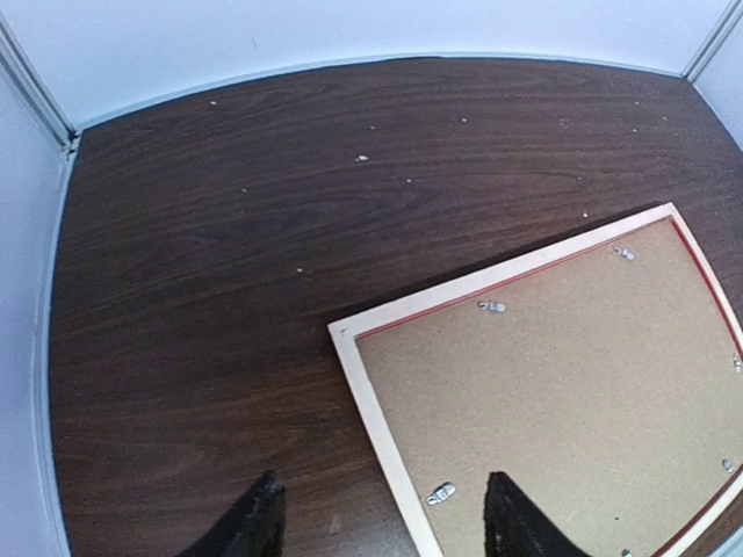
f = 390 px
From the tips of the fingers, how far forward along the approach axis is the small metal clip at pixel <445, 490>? 0.118 meters.
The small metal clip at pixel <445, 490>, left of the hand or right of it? Right.
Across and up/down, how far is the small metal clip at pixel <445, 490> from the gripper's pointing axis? 0.046 meters right, then 0.161 meters down.
